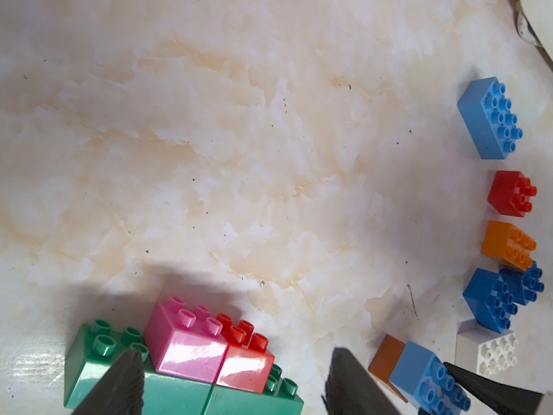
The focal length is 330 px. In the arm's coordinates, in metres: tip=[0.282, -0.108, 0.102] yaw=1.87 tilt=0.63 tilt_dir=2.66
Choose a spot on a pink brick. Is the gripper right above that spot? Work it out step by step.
Pink brick: at (190, 345)
Going straight down, the gripper lands at: (154, 279)
Gap right in the picture: about 0.009 m
Gap up in the picture: about -0.022 m
Picture right, in the arm's axes = (cos(yaw), sin(yaw)) = (cos(1.87), sin(1.87)) = (-0.295, 0.956)
Picture up, in the arm's axes = (-sin(yaw), cos(yaw)) = (-0.956, -0.295)
Move = gap right * picture right + gap up * picture up = 0.009 * (-0.295, 0.956) + (-0.022) * (-0.956, -0.295) = (0.018, 0.015) m
Target = tip + move = (0.282, -0.108) + (0.018, 0.015) = (0.300, -0.093) m
Length of the move = sqrt(0.018^2 + 0.015^2) = 0.023 m
Lined up (within 0.02 m)? 0.023 >= 0.02, so no
